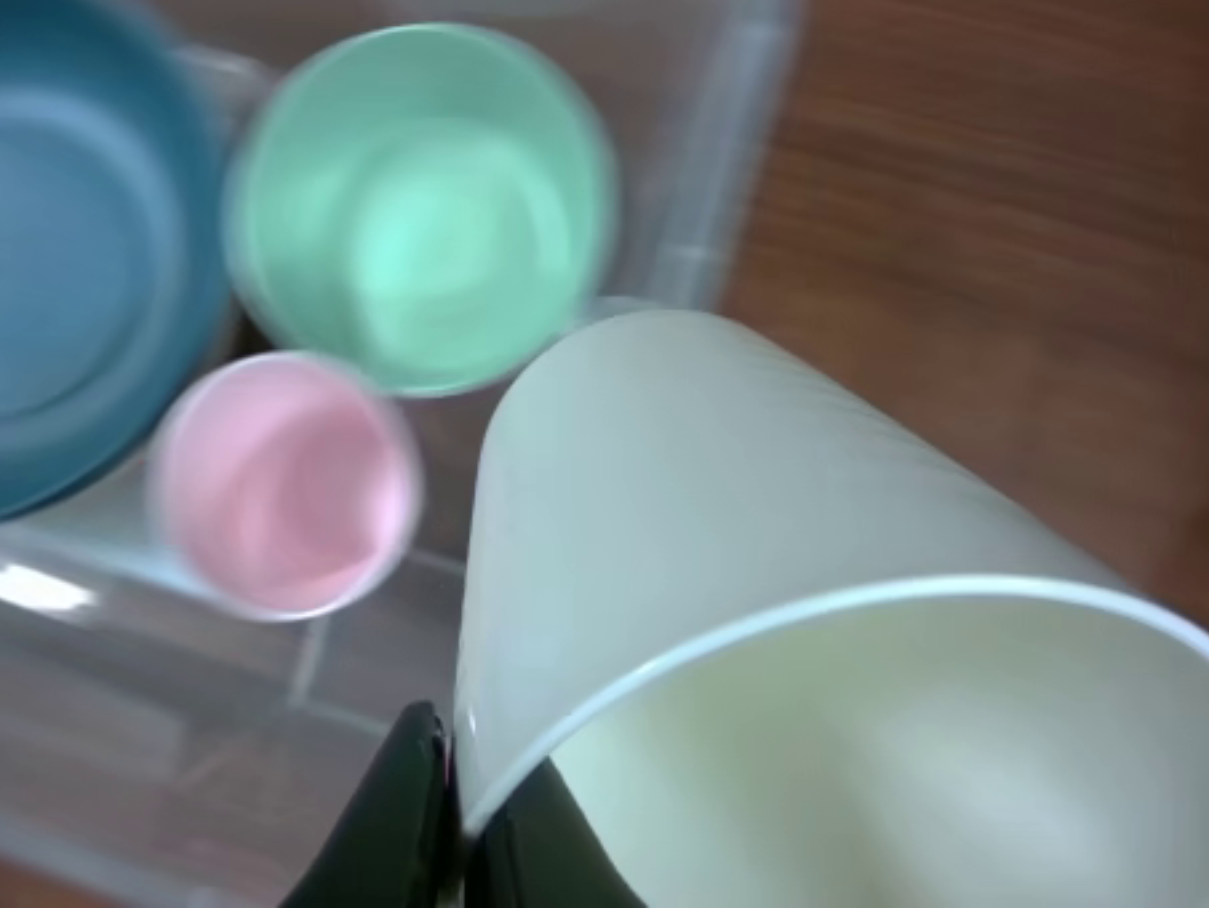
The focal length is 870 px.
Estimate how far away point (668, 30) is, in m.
0.35
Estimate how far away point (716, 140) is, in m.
0.34
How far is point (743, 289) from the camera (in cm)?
33.7
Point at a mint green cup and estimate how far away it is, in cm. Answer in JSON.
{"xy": [423, 182], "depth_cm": 32.3}
